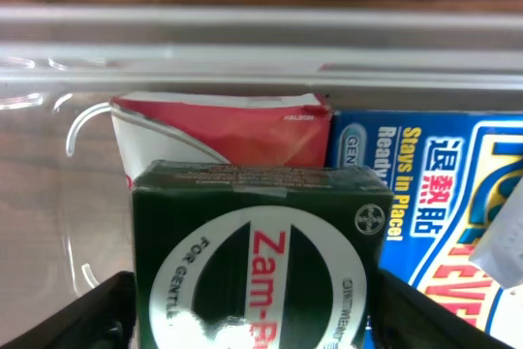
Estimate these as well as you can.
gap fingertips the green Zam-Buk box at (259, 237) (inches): 1.0
